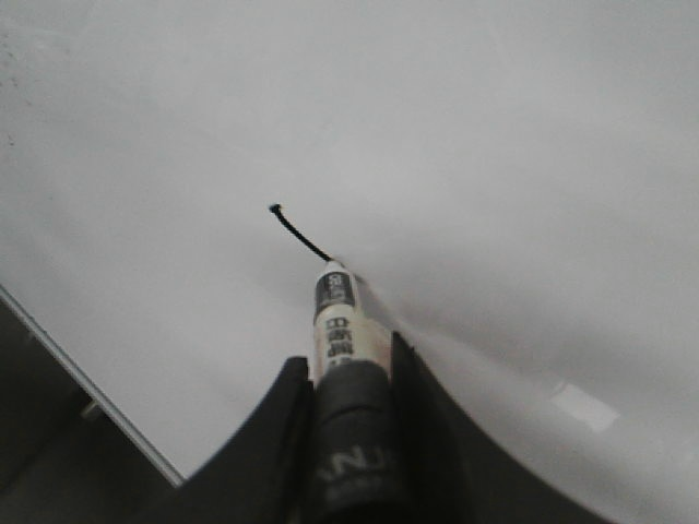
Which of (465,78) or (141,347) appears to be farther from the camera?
(141,347)

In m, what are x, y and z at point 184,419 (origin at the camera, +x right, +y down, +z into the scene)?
(-0.104, 0.109, 0.347)

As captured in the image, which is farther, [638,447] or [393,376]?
[638,447]

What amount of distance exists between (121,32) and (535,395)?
233mm

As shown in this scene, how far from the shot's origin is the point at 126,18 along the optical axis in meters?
0.243

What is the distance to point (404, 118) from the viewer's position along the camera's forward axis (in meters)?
0.173

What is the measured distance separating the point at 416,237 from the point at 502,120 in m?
0.050

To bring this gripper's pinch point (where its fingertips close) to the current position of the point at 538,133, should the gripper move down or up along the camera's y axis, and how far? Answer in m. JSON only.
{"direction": "up", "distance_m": 0.064}

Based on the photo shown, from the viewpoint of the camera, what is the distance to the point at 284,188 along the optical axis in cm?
21.8

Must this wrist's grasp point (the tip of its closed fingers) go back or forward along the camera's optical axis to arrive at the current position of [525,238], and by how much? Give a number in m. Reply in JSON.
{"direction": "forward", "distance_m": 0.045}

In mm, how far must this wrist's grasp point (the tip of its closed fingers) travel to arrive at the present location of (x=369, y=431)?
34

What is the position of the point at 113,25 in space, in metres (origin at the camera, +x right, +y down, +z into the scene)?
(-0.108, -0.103, 0.251)

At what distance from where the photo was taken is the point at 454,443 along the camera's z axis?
3.03 inches

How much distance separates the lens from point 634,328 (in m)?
0.150

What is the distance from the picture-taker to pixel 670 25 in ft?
0.402

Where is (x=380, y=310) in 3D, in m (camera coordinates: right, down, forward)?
(0.013, 0.024, 0.209)

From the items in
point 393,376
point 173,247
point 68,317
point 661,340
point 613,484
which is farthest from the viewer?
point 68,317

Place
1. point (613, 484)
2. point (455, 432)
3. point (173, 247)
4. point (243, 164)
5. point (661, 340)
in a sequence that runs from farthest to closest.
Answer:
point (173, 247)
point (243, 164)
point (613, 484)
point (661, 340)
point (455, 432)

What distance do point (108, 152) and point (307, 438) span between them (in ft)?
0.832

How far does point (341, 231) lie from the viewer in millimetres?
206

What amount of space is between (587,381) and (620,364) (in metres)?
0.013

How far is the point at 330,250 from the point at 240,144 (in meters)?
0.059

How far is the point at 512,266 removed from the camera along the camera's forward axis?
167mm

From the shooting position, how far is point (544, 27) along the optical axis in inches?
5.48

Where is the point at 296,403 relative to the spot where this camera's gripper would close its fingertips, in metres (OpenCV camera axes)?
(-0.011, -0.006, -0.026)

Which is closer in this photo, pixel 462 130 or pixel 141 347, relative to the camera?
pixel 462 130

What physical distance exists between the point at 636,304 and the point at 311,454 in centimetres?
11.0
